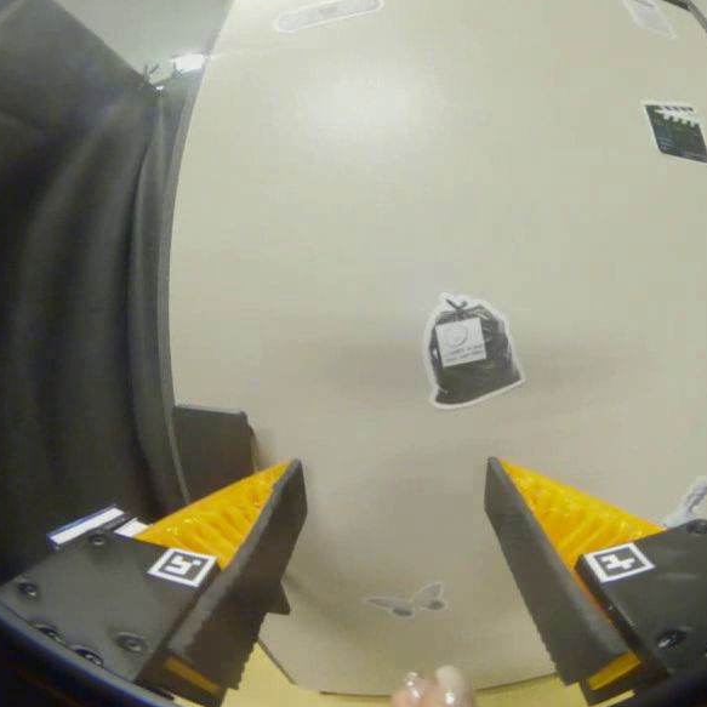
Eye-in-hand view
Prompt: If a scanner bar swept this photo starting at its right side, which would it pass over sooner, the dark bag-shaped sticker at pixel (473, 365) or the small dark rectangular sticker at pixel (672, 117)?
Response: the small dark rectangular sticker

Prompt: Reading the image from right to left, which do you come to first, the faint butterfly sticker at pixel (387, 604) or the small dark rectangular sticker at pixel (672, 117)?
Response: the small dark rectangular sticker

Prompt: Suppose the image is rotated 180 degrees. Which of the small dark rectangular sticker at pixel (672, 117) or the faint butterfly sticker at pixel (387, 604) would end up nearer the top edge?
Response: the faint butterfly sticker

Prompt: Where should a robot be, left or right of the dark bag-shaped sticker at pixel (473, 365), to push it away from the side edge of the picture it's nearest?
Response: right

